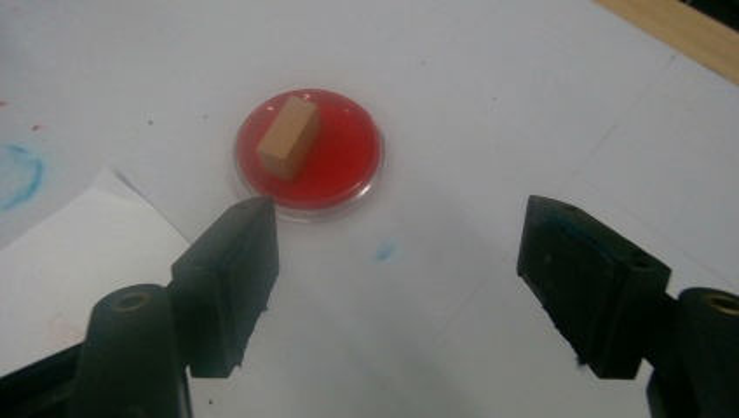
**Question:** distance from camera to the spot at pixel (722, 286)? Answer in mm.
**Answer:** 200mm

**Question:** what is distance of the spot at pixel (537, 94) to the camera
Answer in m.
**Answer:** 0.249m

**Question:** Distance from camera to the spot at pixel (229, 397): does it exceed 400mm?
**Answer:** no

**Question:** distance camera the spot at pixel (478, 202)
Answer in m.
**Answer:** 0.211m

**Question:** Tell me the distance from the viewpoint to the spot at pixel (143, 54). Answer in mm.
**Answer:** 241mm

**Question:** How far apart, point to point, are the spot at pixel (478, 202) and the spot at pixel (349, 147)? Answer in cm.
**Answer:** 7.8cm

